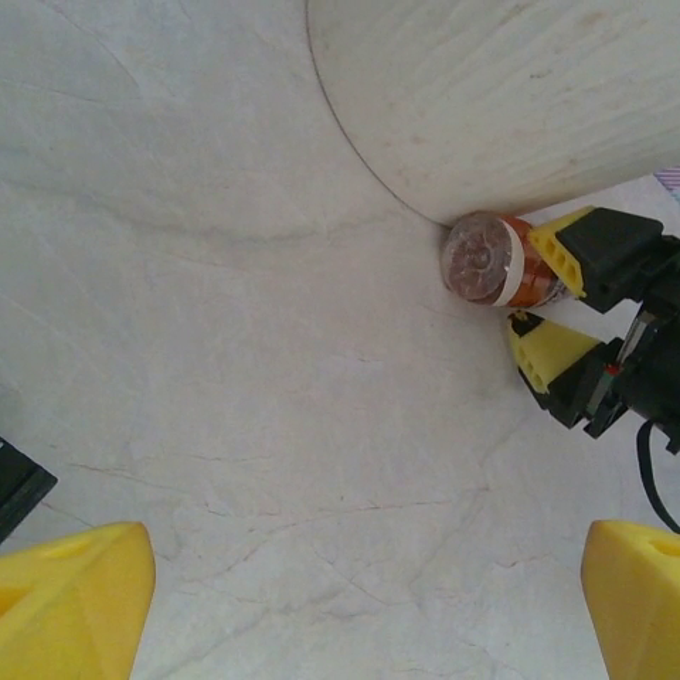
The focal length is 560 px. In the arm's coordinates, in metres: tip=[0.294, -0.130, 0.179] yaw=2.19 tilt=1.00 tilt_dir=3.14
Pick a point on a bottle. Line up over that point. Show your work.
Bottle: at (492, 265)
Spot straight below the gripper: (78, 532)
Offset right in the image: about 0.198 m
Offset up in the image: about 0.149 m
Image right, in the arm's axes = (cos(yaw), sin(yaw)) = (cos(2.19), sin(2.19)) = (-0.580, 0.814)
Image up, in the arm's axes = (-sin(yaw), cos(yaw)) = (-0.814, -0.580)
Move = offset right * image right + offset up * image up = 0.198 * (-0.580, 0.814) + 0.149 * (-0.814, -0.580) = (-0.236, 0.075) m
New position = tip + move = (0.294, -0.130) + (-0.236, 0.075) = (0.058, -0.055) m
Length of the move = sqrt((-0.236)^2 + 0.075^2) = 0.248 m
Lined up before moving (within 0.02 m)? 0.248 >= 0.02, so no
